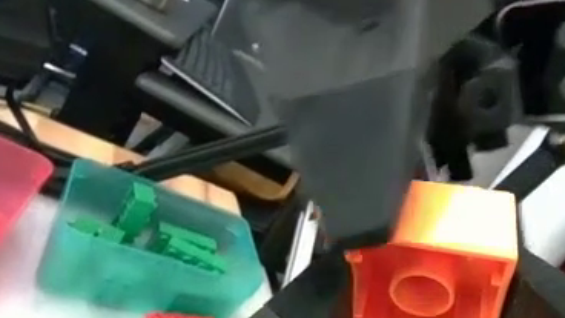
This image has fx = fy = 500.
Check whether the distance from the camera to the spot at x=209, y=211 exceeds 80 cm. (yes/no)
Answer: no
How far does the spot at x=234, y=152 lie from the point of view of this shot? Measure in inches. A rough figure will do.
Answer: 23
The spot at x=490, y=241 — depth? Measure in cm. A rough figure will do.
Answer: 8
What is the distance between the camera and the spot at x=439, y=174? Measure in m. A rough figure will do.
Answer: 0.17
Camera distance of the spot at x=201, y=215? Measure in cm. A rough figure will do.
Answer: 55
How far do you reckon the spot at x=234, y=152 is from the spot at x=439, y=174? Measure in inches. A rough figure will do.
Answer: 16
